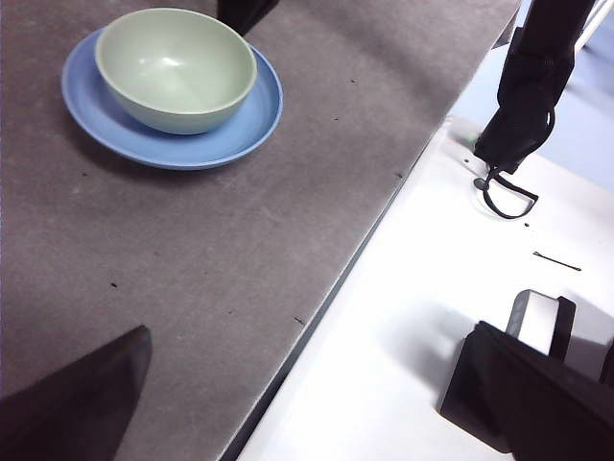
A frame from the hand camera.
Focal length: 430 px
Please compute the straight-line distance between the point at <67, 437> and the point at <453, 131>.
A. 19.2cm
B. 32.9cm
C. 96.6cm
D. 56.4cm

D.

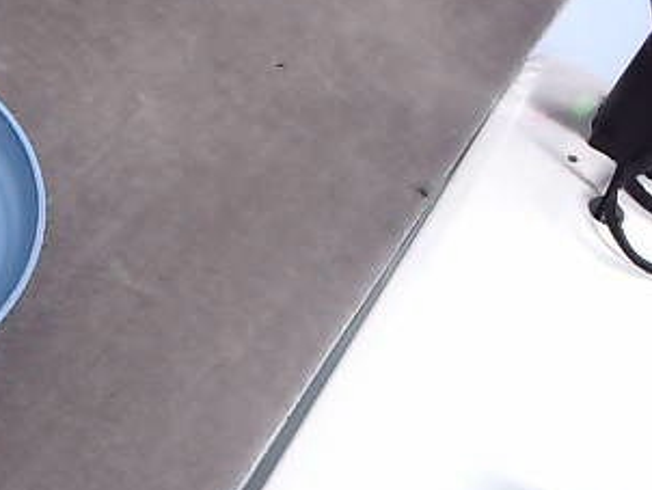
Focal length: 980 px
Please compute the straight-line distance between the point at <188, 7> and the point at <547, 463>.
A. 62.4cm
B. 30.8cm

B.

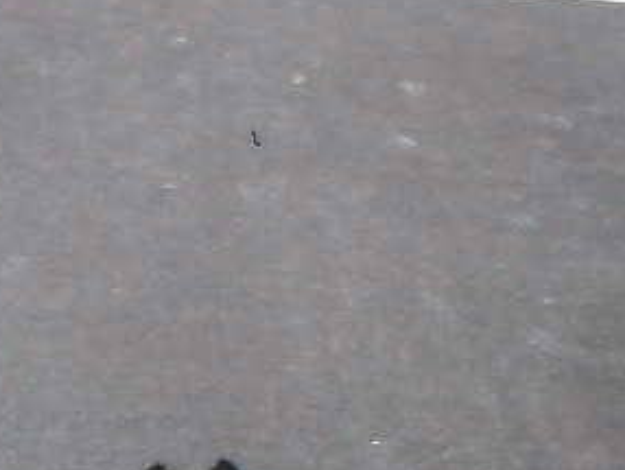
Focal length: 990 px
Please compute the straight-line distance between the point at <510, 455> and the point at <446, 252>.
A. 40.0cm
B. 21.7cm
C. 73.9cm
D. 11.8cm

D.

